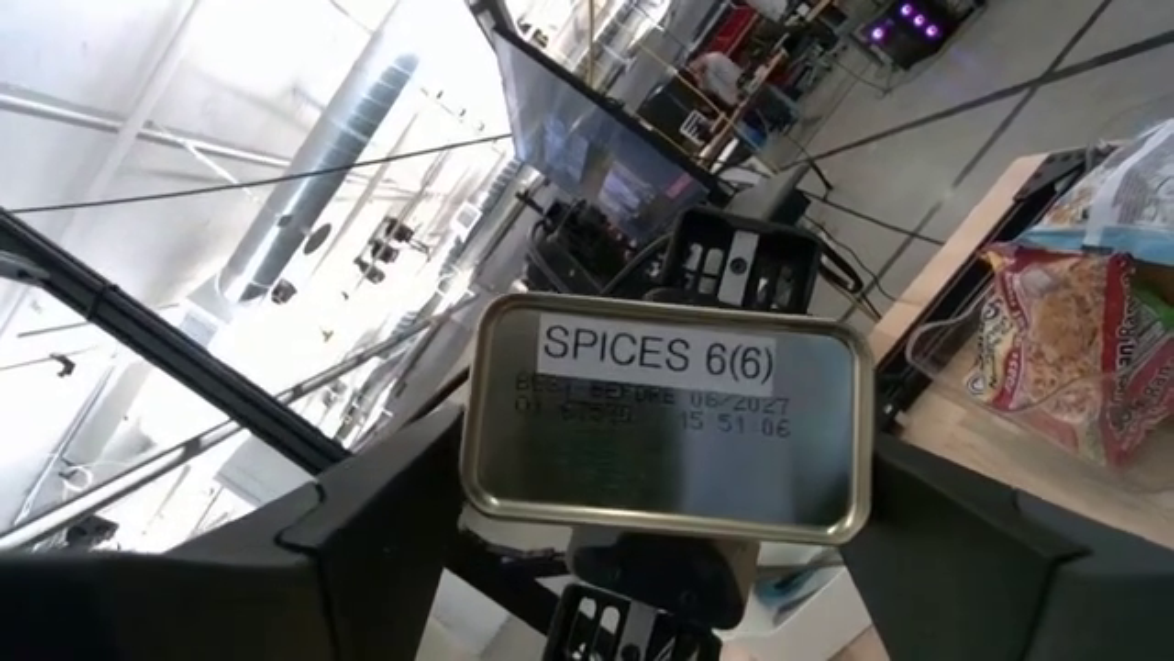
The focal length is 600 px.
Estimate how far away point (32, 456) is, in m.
2.855
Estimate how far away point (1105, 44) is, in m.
2.433
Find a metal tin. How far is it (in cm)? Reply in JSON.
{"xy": [670, 419], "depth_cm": 8.3}
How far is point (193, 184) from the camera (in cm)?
304.0
